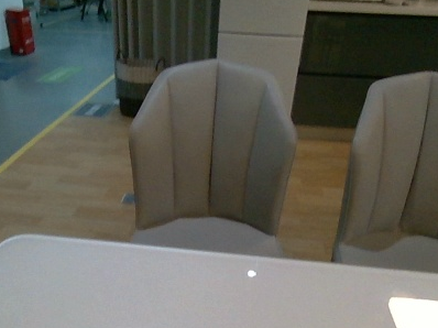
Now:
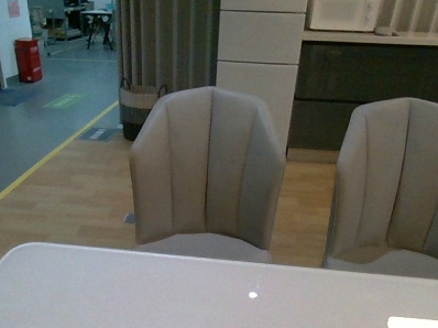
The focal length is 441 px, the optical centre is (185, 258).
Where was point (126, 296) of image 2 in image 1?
[128, 297]
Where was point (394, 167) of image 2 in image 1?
[412, 148]
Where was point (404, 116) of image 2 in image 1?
[424, 92]
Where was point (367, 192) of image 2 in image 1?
[382, 174]
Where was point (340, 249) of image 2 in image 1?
[352, 235]
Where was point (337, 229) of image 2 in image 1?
[349, 214]
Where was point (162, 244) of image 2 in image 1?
[163, 231]
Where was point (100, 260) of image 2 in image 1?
[99, 254]
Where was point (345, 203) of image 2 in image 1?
[358, 186]
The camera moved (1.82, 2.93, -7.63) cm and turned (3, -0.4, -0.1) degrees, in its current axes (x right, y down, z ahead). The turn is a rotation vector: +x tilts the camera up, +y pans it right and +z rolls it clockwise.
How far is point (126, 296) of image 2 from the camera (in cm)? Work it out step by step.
Match in image 1: (128, 297)
Lens distortion: small
With the camera's turn undone = (128, 297) rotated by (-3, 0.4, 0.1) degrees = (131, 320)
Parallax in y = 320 − 296 = 24 px
Pixels from centre = 320 − 258 = 62 px
Depth = (focal length × move down − pixels from centre × move ahead) ÷ parallax = (441 × 2.93 − 62 × (-7.63)) ÷ 24 = (1292.13 − (-473.06)) ÷ 24 = 1765.19 ÷ 24 = 73.5 cm
